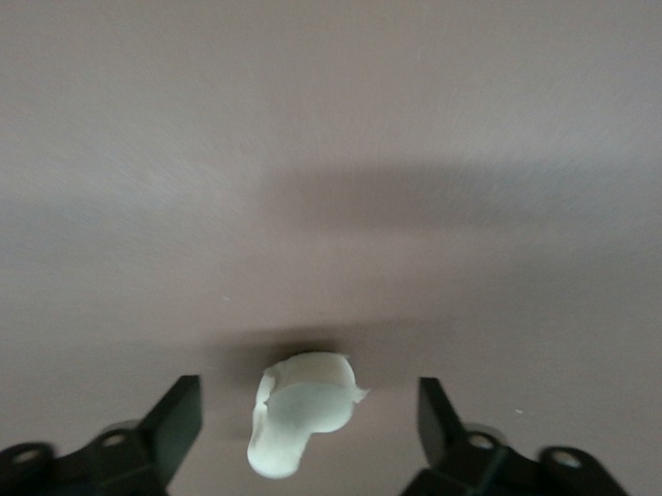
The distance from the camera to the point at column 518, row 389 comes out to 19.7 cm.
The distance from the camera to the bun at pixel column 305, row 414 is 16.7 cm.
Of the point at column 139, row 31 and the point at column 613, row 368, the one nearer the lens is the point at column 139, row 31.
